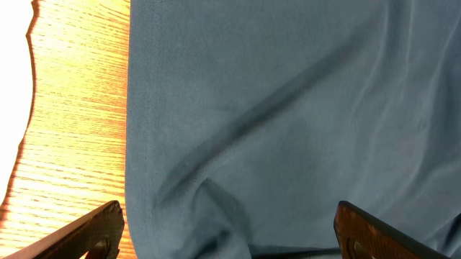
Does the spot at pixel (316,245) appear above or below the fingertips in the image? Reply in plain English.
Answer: The spot at pixel (316,245) appears below the fingertips in the image.
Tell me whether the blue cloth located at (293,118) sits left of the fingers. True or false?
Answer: false
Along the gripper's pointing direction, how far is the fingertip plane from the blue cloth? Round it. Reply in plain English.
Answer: Looks like 0.14 m.
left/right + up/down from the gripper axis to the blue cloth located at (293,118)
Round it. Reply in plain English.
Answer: It's 0.06 m right and 0.02 m down in the gripper's frame.
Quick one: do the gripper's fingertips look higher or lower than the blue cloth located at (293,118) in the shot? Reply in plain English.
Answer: The gripper's fingertips are lower in the shot.
